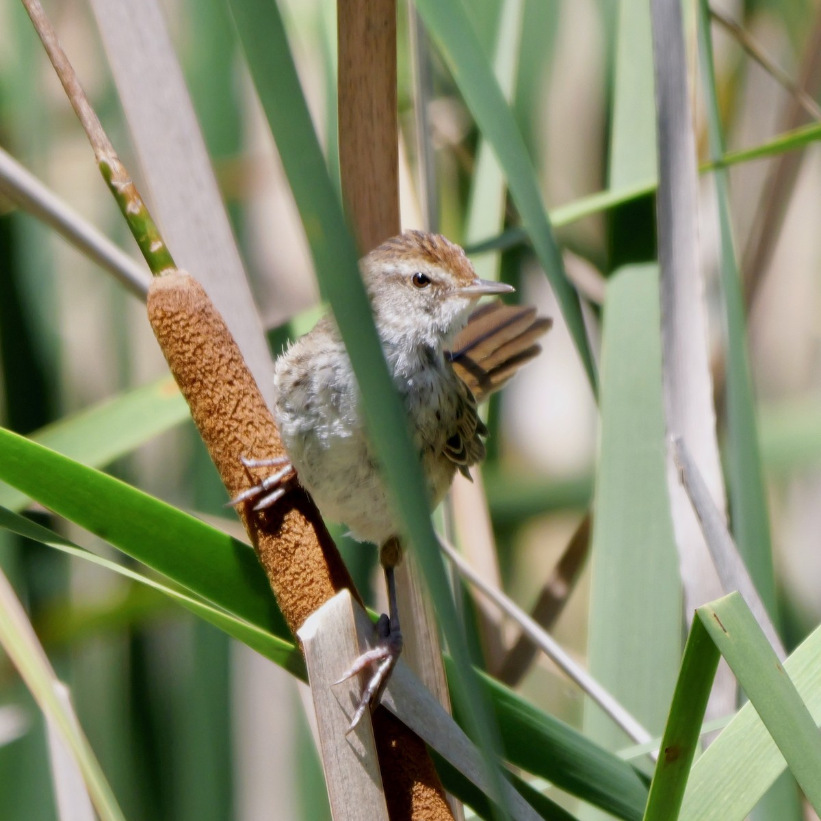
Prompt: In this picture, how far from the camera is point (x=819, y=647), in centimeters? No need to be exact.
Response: About 20 centimeters

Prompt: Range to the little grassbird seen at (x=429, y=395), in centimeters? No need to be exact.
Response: About 29 centimeters

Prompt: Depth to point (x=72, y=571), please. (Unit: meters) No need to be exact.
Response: About 0.31 meters

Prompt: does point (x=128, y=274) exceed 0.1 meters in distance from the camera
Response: Yes

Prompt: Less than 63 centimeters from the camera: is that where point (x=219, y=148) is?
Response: Yes

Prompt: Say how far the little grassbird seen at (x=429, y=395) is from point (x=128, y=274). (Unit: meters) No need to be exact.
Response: About 0.06 meters

